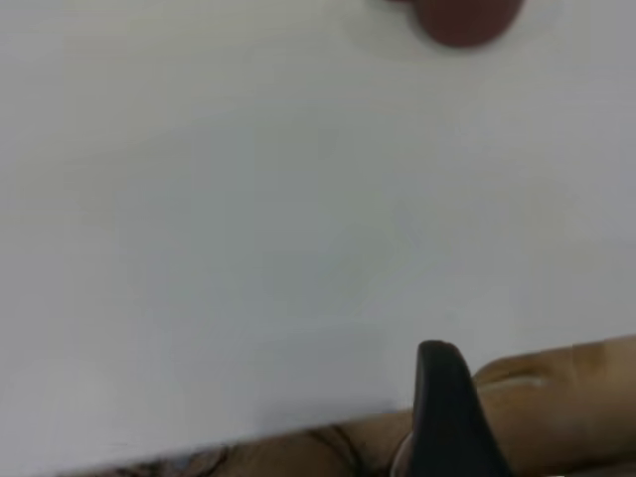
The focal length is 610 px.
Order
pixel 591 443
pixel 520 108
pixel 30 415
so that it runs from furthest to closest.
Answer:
pixel 520 108, pixel 30 415, pixel 591 443

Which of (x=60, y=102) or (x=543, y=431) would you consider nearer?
(x=543, y=431)

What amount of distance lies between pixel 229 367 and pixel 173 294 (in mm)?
76

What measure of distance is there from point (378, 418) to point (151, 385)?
17.9 cm

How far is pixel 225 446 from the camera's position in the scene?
466 millimetres

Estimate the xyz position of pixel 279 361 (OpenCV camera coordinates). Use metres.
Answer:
(-0.036, 0.091, 0.481)

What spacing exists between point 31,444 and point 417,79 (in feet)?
1.427

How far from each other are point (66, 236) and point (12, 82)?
0.158 meters

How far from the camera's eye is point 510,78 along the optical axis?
536 mm

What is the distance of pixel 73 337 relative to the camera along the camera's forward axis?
1.616 feet

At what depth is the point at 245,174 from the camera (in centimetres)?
52.2

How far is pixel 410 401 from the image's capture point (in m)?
0.469

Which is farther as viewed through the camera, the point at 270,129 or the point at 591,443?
the point at 270,129

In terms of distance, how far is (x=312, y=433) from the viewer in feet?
1.530

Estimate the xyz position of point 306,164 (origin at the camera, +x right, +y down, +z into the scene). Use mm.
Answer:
(-16, -70, 523)

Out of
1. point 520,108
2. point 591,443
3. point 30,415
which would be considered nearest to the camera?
point 591,443

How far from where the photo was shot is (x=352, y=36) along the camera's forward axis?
55.3 cm

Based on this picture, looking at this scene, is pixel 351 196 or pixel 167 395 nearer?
pixel 167 395

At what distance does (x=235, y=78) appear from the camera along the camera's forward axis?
1.794 ft

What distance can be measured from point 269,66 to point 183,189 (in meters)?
0.137

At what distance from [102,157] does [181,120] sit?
7.4cm

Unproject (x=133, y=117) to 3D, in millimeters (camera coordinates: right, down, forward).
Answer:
(-168, -113, 540)

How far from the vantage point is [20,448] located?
0.473 meters
